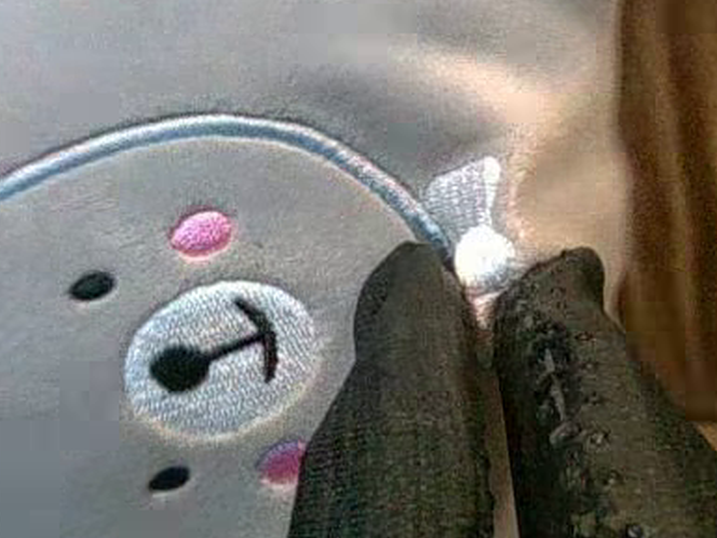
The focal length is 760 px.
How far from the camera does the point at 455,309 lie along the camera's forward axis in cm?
9.2

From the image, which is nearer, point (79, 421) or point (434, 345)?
point (434, 345)

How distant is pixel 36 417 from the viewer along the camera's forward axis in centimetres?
11.3

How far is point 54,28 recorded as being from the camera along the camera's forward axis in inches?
4.39

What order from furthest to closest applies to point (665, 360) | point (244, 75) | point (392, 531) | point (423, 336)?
1. point (665, 360)
2. point (244, 75)
3. point (423, 336)
4. point (392, 531)

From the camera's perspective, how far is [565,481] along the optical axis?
6.1 cm

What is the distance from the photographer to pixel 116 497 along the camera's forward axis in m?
0.12

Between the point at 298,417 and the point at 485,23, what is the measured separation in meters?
0.07

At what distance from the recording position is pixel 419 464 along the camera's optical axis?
62mm

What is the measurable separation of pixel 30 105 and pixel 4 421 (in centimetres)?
4.6

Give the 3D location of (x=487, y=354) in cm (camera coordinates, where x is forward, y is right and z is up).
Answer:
(9.3, 1.6, -1.1)

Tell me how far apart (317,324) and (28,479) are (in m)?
0.05

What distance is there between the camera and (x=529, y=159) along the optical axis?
0.11 metres

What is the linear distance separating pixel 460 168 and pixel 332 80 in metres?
0.02

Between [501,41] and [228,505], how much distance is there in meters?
0.08

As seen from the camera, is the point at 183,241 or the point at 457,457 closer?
the point at 457,457

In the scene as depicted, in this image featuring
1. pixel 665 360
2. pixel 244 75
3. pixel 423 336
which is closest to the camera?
pixel 423 336

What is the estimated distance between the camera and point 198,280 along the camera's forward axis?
111 millimetres

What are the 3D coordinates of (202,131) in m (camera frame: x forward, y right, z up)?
(0.110, -0.022, 0.020)

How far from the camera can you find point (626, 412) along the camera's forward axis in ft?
0.21

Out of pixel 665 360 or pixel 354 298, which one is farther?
pixel 665 360

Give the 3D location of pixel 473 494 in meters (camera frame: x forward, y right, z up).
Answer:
(0.060, 0.009, -0.018)

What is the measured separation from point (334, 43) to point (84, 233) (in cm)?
4.5
